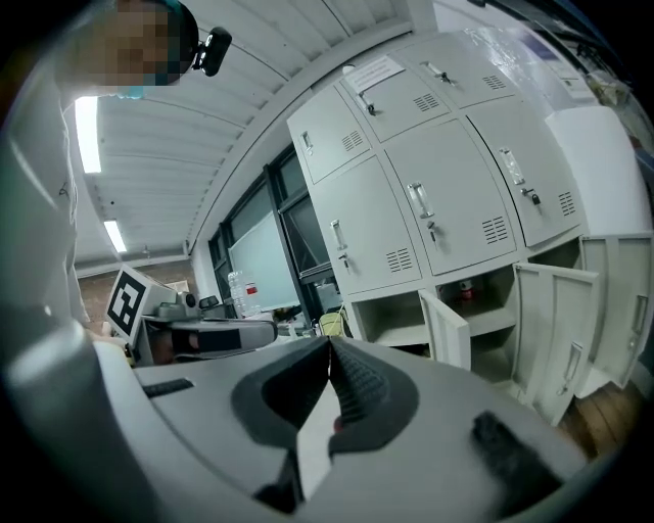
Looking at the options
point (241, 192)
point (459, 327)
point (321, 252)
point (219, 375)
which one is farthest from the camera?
point (241, 192)

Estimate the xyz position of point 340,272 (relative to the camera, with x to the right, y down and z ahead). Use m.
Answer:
(0.045, 0.042, 0.565)

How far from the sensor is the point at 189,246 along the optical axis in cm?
319.7

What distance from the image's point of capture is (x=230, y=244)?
2.650 m

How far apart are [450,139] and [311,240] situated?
57.47 inches

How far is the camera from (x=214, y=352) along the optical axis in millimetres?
111

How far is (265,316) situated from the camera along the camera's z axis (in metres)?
1.353

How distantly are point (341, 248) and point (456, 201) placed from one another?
388 millimetres

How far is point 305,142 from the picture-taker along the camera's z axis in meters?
0.582

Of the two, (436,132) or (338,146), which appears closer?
(436,132)

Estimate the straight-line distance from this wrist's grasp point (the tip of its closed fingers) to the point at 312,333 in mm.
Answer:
1535

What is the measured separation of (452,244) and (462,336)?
275mm

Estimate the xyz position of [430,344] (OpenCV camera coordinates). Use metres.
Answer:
(0.333, 0.274, 0.414)

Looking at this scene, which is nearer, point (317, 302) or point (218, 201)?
point (317, 302)

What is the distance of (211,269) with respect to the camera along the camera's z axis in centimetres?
299.6

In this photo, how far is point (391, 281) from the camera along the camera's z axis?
469 millimetres

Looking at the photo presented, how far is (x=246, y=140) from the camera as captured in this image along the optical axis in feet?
4.795

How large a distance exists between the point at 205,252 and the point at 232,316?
5.179 feet

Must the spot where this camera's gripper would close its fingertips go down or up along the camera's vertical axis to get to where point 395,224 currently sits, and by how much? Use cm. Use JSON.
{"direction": "up", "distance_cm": 16.5}

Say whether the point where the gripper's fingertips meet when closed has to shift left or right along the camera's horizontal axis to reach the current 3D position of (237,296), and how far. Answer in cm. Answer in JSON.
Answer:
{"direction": "left", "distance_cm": 85.2}

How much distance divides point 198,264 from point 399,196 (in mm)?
4126

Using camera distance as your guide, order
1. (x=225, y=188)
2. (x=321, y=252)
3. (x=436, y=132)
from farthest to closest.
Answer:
(x=225, y=188), (x=321, y=252), (x=436, y=132)

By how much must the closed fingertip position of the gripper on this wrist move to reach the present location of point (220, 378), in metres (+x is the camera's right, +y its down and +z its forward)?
(-0.036, -0.006, -0.061)

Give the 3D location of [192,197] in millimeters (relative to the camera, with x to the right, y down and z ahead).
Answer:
(-2360, -1100, 2059)

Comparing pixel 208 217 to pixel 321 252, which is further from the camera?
pixel 208 217

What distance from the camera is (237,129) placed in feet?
4.442

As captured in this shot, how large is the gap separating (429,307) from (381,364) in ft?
1.524
